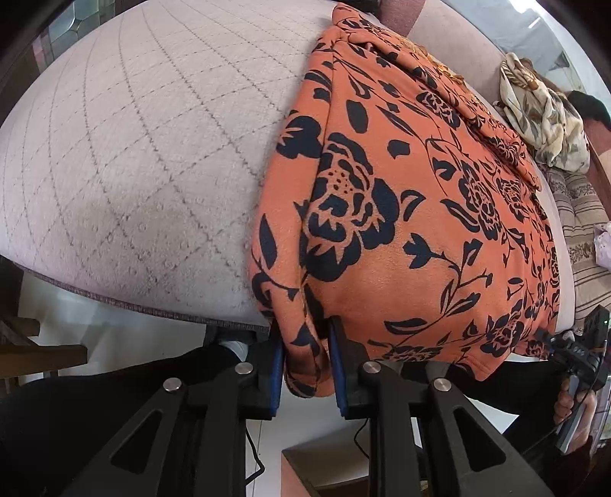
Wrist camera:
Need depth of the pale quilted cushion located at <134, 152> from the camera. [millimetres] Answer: 90
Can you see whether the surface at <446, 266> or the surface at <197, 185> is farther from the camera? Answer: surface at <446, 266>
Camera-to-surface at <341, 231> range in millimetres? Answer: 110
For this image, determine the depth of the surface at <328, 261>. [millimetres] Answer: 110
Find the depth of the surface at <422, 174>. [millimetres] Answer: 134
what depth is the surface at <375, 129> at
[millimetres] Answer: 130
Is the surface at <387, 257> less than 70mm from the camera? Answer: no
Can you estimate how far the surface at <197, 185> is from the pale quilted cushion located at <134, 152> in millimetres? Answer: 45
